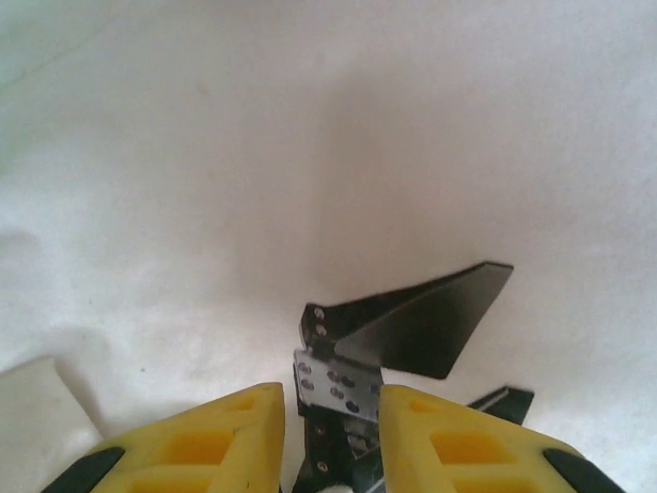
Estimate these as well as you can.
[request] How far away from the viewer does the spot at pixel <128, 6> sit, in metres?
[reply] About 0.13 metres.
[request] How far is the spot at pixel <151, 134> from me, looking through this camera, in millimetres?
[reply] About 138 millimetres.
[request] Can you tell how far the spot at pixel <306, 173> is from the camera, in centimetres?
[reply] About 12 centimetres.
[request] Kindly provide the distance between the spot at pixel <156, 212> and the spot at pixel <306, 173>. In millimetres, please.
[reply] About 57 millimetres.
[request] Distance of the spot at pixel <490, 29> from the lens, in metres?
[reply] About 0.10 metres.
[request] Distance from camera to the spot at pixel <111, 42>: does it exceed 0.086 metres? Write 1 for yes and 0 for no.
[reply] 1
